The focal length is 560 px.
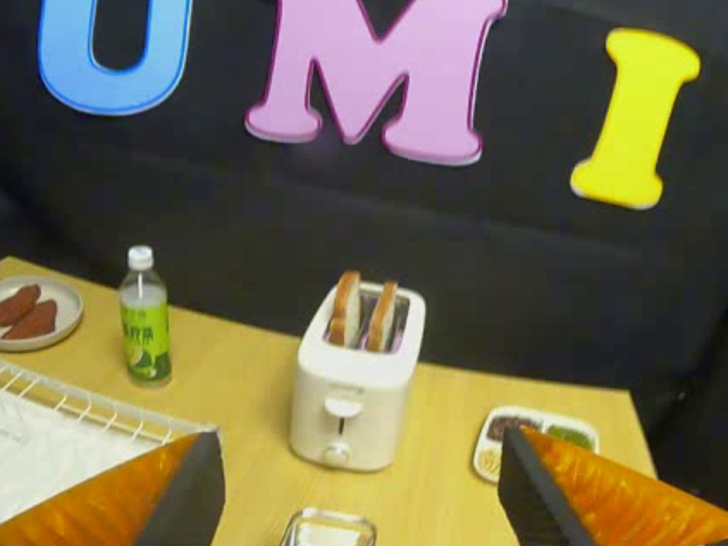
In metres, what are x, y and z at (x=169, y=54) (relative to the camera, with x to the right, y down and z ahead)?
(-0.297, -0.373, 0.758)

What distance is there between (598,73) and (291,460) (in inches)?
27.88

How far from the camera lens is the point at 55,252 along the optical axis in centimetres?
95.5

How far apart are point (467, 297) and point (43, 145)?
77.9cm

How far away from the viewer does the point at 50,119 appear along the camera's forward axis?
0.826m

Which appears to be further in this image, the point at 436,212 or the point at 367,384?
the point at 436,212

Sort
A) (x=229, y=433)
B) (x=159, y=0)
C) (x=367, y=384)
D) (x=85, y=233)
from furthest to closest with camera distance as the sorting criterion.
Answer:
1. (x=85, y=233)
2. (x=159, y=0)
3. (x=229, y=433)
4. (x=367, y=384)

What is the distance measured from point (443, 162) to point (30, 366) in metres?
0.668

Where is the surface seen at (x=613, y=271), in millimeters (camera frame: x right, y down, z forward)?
(398, 4, 841)

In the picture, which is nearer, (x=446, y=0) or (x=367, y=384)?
(x=367, y=384)

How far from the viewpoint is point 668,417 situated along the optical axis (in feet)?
3.224

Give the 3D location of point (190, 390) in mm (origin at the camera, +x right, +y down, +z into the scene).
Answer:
(-222, 176, 690)

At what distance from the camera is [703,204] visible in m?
0.777

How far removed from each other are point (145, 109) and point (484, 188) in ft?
1.775

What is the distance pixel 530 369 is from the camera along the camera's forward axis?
3.064 feet

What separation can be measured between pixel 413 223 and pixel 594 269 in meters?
0.302

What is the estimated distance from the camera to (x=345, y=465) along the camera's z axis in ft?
1.902

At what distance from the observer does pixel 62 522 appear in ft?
0.310

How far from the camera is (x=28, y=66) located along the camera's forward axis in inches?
31.06

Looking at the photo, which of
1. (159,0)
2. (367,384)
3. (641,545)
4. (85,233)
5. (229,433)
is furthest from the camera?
(85,233)

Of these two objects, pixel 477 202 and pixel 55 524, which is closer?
pixel 55 524

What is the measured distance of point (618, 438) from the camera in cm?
66.6

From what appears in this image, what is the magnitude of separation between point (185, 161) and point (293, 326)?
357 mm
